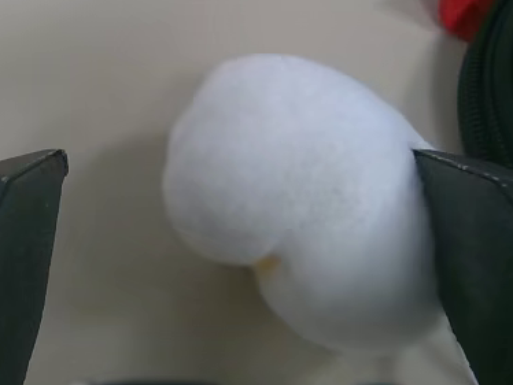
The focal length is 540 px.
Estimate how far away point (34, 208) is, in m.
0.084
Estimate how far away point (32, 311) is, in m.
0.082
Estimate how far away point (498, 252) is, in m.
0.072
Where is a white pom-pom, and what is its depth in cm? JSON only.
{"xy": [303, 196], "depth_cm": 9.0}
